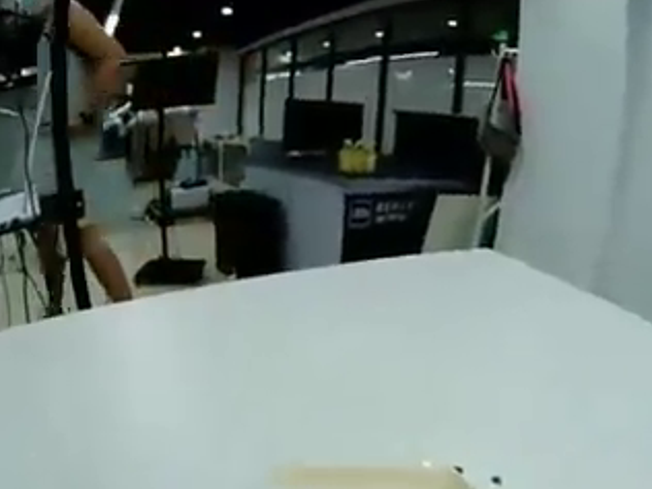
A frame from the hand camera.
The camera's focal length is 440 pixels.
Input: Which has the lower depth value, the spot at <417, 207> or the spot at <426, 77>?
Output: The spot at <417, 207>
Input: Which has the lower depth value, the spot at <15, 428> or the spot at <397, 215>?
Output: The spot at <15, 428>
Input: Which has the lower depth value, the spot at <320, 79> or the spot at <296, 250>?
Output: The spot at <296, 250>
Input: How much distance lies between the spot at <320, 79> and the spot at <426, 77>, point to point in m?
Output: 1.68 meters
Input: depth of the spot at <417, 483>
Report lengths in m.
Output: 0.27 meters
